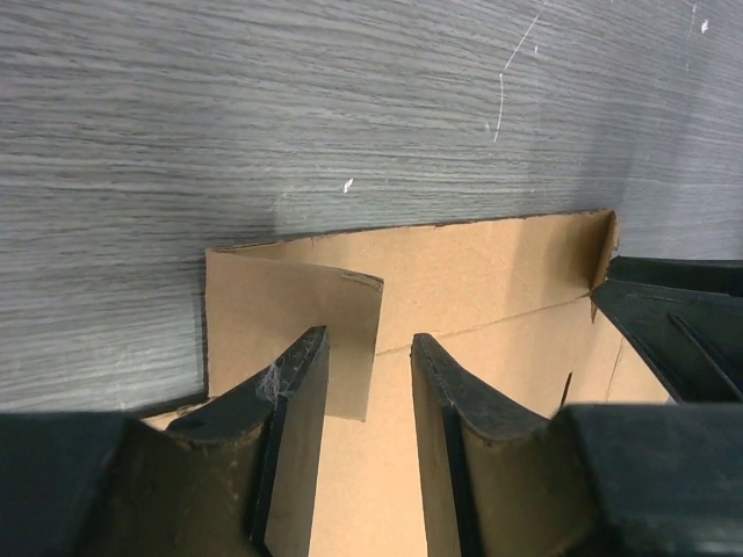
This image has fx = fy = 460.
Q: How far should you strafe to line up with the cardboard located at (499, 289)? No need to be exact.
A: Probably 7 cm to the right.
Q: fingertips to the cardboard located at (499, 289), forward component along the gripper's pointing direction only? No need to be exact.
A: 7 cm ahead.
